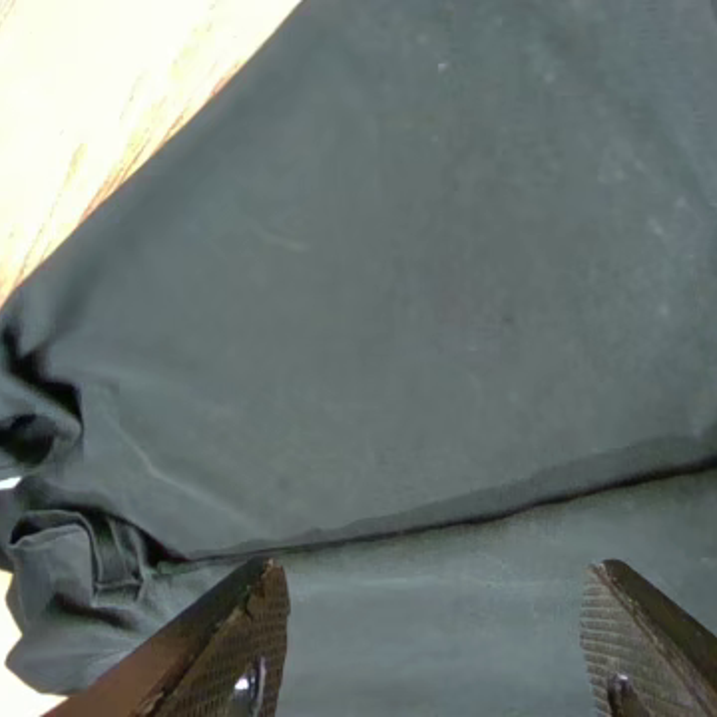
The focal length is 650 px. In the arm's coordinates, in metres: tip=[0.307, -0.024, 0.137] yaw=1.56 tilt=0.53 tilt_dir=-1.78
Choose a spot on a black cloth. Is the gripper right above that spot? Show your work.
Black cloth: at (449, 299)
Where the gripper would land: (653, 340)
Offset right in the picture ≈ -0.079 m
Offset up in the picture ≈ 0.004 m
Picture right, in the arm's axes = (cos(yaw), sin(yaw)) = (cos(1.56), sin(1.56)) = (0.011, 1.000)
Picture up, in the arm's axes = (-sin(yaw), cos(yaw)) = (-1.000, 0.011)
Move = offset right · picture right + offset up · picture up = -0.079 · (0.011, 1.000) + 0.004 · (-1.000, 0.011) = (-0.005, -0.079) m
New position = tip + move = (0.307, -0.024) + (-0.005, -0.079) = (0.302, -0.103) m
Distance to move = √((-0.005)² + (-0.079)²) = 0.079 m
Lined up (within 0.02 m)? 0.079 ≥ 0.02, so no
